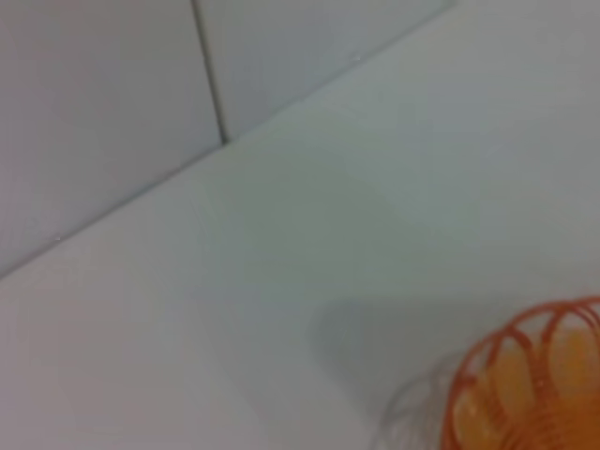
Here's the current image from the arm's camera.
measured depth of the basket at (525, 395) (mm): 252
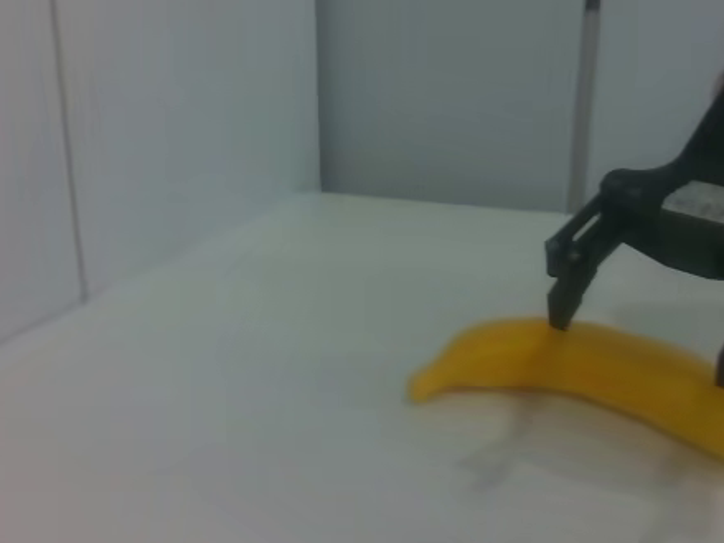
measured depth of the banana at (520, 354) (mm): 503
